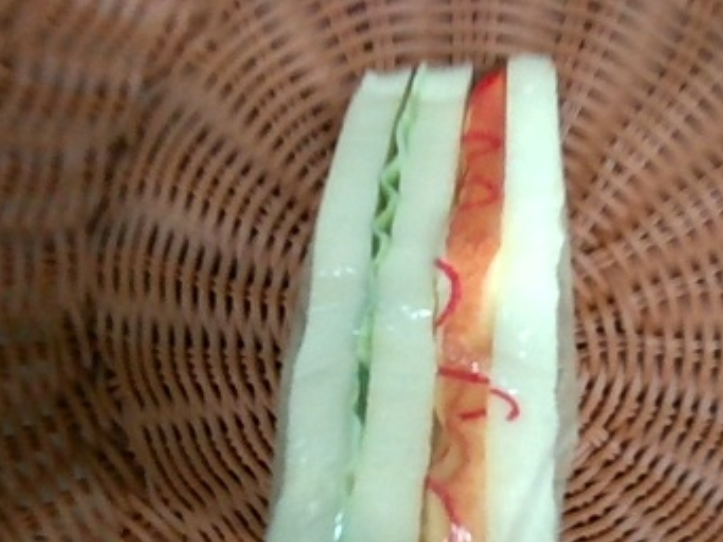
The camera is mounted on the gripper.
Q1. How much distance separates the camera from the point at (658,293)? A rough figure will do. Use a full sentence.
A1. In this image, the depth of the point at (658,293) is roughly 21 cm.

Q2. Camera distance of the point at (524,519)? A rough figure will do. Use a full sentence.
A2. The point at (524,519) sits 13 cm from the camera.

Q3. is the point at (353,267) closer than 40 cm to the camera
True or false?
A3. true

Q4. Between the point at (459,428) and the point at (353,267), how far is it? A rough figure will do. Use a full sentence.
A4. A string stretched from the point at (353,267) to the point at (459,428) would measure 4 cm.

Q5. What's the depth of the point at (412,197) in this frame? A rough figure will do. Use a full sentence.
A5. The point at (412,197) appears at a camera distance of 17 cm.

